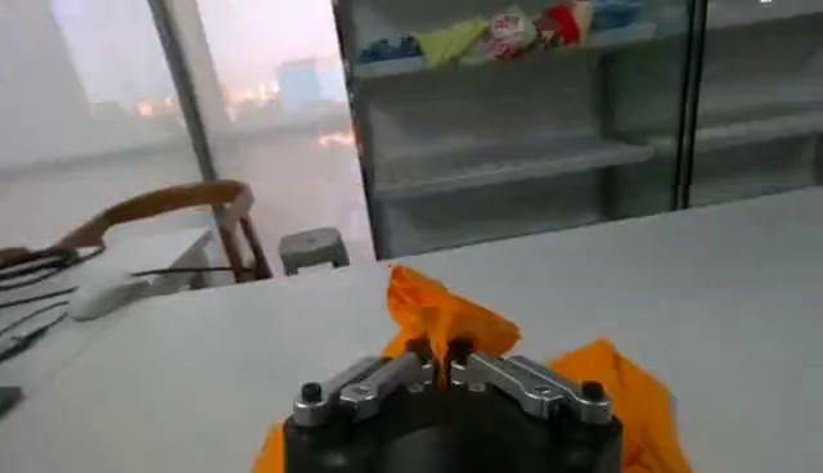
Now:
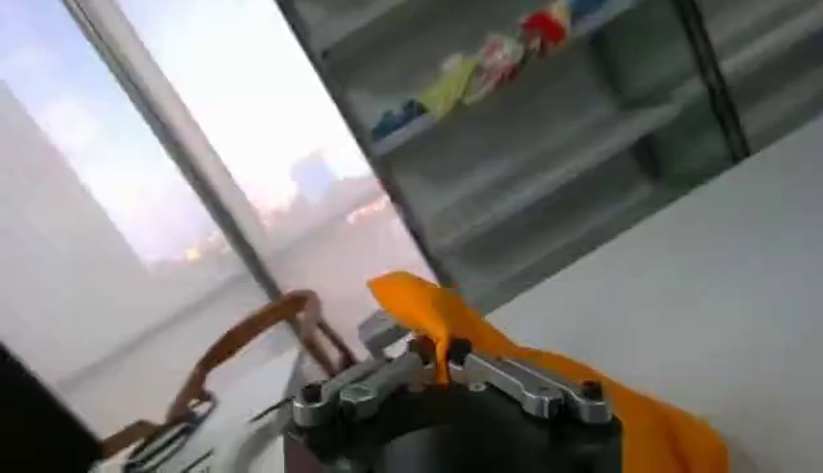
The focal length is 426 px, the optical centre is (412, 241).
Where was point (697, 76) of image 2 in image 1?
[674, 134]
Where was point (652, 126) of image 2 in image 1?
[617, 159]
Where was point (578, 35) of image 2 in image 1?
[591, 45]
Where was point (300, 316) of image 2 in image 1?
[226, 206]
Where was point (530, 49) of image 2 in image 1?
[541, 37]
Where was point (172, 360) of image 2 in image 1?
[79, 201]
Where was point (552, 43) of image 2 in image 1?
[562, 40]
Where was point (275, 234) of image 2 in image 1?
[231, 117]
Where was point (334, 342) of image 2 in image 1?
[250, 241]
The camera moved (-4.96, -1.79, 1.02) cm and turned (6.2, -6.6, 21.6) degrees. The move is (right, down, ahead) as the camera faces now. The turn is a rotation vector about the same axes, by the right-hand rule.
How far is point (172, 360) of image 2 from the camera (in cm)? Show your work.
Same point in image 1: (79, 201)
Lens distortion: small
Without the rotation = (79, 201) rotated by (-6.2, 6.6, -21.6) degrees = (164, 356)
Parallax in x = 164 − 172 = -8 px, too small to triangulate
Depth ≈ 198.0 cm
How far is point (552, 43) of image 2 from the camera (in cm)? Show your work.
Same point in image 1: (562, 40)
Lens distortion: small
Without the rotation = (562, 40) rotated by (-6.2, 6.6, -21.6) degrees = (533, 38)
Parallax in x = 533 − 552 = -19 px
Pixels from centre = 533 − 412 = 121 px
Depth = (focal length × move right − pixels from centre × move ahead) / parallax = (426 × (-4.96) − 121 × 1.02) / (-19) = (-2112.96 − 123.42) / (-19) = -2236.38 / (-19) = 117.7 cm
